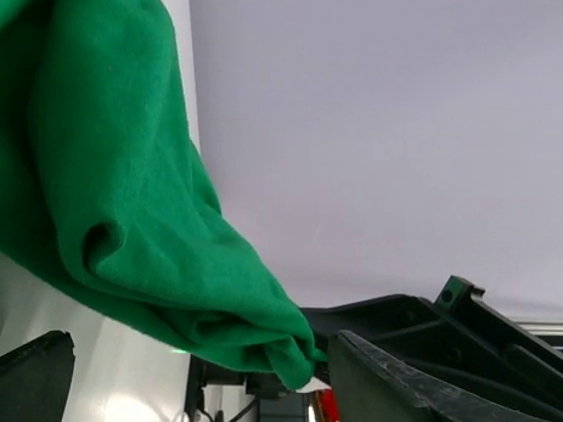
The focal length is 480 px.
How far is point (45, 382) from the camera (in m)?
0.129
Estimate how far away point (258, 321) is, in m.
0.152
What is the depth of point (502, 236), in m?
0.865
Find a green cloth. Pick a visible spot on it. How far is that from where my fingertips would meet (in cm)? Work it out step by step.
Where the fingertips would meet: pixel (196, 334), depth ≈ 14.9 cm
Green cloth: pixel (18, 105), depth ≈ 10.6 cm
Forward = object depth − fingertip depth = 10.6 − 14.9 = -4.3 cm
Right of the fingertips ≈ -3.8 cm
Down from the fingertips ≈ -5.6 cm
Straight-line distance = √(forward² + right² + down²) = √((-4.3)² + (-3.8)² + (-5.6)²) = 8.0 cm
